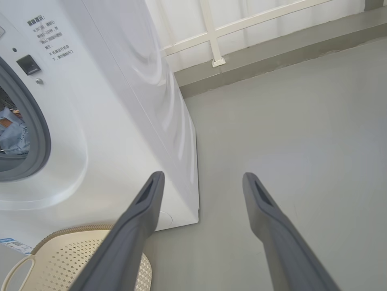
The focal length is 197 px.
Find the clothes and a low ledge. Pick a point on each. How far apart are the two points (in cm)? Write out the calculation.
Clothes: pixel (13, 135), depth ≈ 36.9 cm
Low ledge: pixel (282, 44), depth ≈ 88.9 cm
Difference in the image plane ≈ 86.5 cm
Depth difference = 88.9 − 36.9 = 52.0 cm
Total distance = √(difference in the image plane² + depth difference²) = √(86.5² + 52.0²) = 100.9 cm
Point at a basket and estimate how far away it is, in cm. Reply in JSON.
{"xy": [80, 258], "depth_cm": 48.7}
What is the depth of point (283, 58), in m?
0.840
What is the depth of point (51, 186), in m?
0.387
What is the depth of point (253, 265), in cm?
36.7
